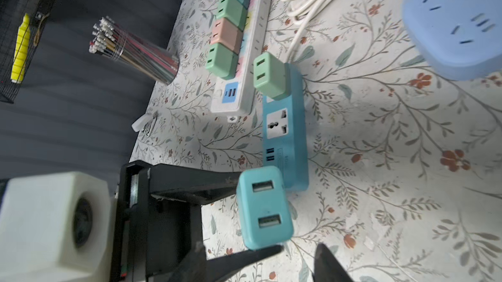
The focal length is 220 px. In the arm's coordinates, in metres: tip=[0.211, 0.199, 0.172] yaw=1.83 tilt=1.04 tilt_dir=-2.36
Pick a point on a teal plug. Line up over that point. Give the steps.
Teal plug: at (265, 221)
Going straight down, the gripper lands at: (365, 237)
Error right in the picture ≈ -0.010 m
Error up in the picture ≈ 0.013 m
Picture right, in the arm's axes = (cos(yaw), sin(yaw)) = (cos(1.83), sin(1.83)) = (-0.256, 0.967)
Picture up, in the arm's axes = (-sin(yaw), cos(yaw)) = (-0.967, -0.256)
Move = error right × picture right + error up × picture up = -0.010 × (-0.256, 0.967) + 0.013 × (-0.967, -0.256) = (-0.010, -0.013) m
New position = tip + move = (0.211, 0.199) + (-0.010, -0.013) = (0.201, 0.186) m
Length of the move = √((-0.010)² + (-0.013)²) = 0.016 m
Lined up to begin with (within 0.02 m)? 0.016 < 0.02, so yes
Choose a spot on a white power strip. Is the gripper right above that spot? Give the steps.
White power strip: at (234, 106)
Going straight down, the gripper lands at: (365, 237)
Error right in the picture ≈ -0.162 m
Error up in the picture ≈ 0.178 m
Picture right, in the arm's axes = (cos(yaw), sin(yaw)) = (cos(1.83), sin(1.83)) = (-0.256, 0.967)
Picture up, in the arm's axes = (-sin(yaw), cos(yaw)) = (-0.967, -0.256)
Move = error right × picture right + error up × picture up = -0.162 × (-0.256, 0.967) + 0.178 × (-0.967, -0.256) = (-0.131, -0.202) m
New position = tip + move = (0.211, 0.199) + (-0.131, -0.202) = (0.080, -0.003) m
Length of the move = √((-0.131)² + (-0.202)²) = 0.241 m
Lined up (within 0.02 m)? 0.241 ≥ 0.02, so no
